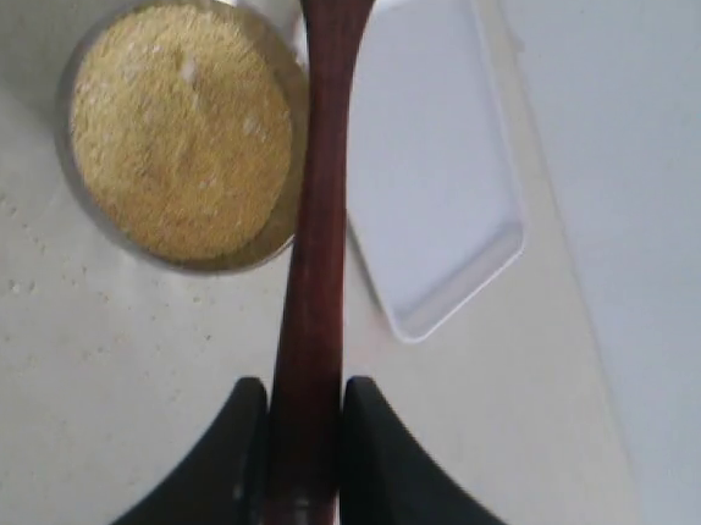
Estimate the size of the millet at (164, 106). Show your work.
Real span ~ 12.3 cm
Endpoints: (107, 30), (259, 233)
Apparent span = sqrt((259 - 107)**2 + (233 - 30)**2) = 254 px
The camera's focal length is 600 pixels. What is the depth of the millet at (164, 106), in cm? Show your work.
Depth = focal length * real span / apparent span = 600 * 12.3 / 254 = 29.1 cm
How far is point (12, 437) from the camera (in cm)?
29.8
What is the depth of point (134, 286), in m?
0.331
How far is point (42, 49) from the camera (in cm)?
29.4
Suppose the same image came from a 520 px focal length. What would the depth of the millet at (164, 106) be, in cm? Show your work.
Depth = focal length * real span / apparent span = 520 * 12.3 / 254 = 25.2 cm
